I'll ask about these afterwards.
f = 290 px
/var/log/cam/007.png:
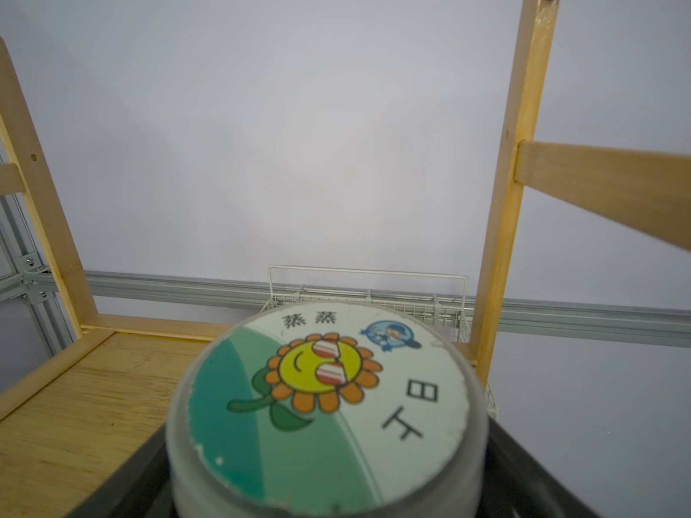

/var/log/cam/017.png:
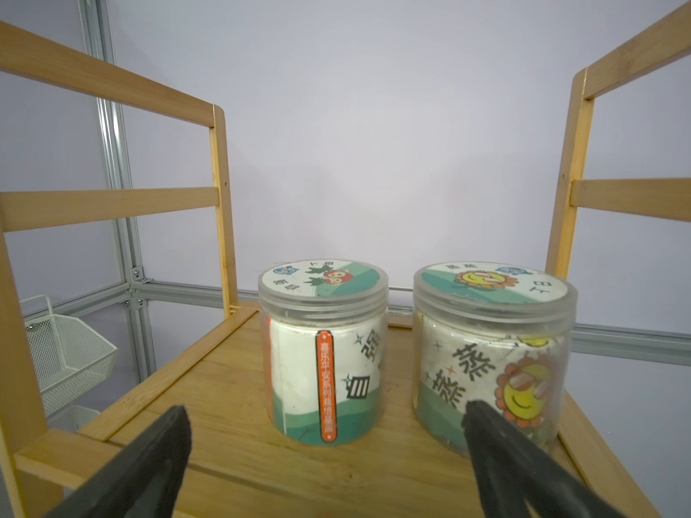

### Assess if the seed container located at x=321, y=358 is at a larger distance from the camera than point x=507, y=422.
yes

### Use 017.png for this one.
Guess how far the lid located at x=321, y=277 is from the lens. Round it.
approximately 18 centimetres

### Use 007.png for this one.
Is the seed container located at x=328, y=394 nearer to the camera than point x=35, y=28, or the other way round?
the seed container located at x=328, y=394

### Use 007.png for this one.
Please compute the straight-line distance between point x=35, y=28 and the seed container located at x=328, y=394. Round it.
approximately 59 centimetres

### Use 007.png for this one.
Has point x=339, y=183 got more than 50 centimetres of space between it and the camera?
no

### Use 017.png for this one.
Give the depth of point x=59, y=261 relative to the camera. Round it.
approximately 49 centimetres

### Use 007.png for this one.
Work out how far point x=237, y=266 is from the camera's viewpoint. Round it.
approximately 44 centimetres

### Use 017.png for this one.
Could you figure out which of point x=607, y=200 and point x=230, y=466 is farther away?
point x=607, y=200

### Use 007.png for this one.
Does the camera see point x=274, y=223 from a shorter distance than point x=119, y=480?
no

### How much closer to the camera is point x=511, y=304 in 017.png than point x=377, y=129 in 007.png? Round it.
20 centimetres

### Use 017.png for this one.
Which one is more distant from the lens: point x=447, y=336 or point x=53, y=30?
point x=53, y=30

